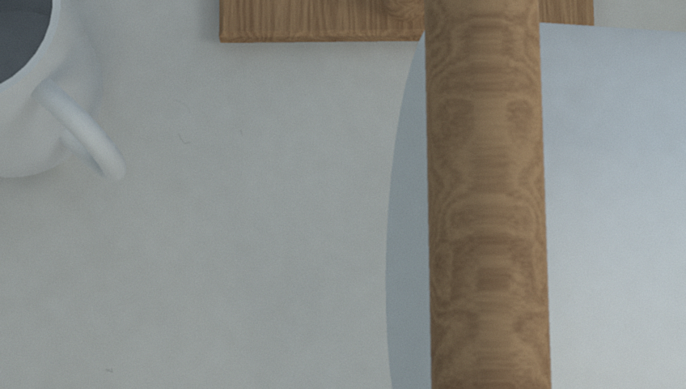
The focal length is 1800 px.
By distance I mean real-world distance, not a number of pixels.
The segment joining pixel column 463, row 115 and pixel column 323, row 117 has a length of nineteen inches.
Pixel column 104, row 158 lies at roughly twenty-seven inches from the camera.
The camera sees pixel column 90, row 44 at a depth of twenty-nine inches.
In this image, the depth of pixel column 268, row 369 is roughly twenty-nine inches.
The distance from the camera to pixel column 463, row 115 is twelve inches.
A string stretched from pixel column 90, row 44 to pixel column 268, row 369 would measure six inches.
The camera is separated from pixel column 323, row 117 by thirty inches.
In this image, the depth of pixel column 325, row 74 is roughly thirty inches.
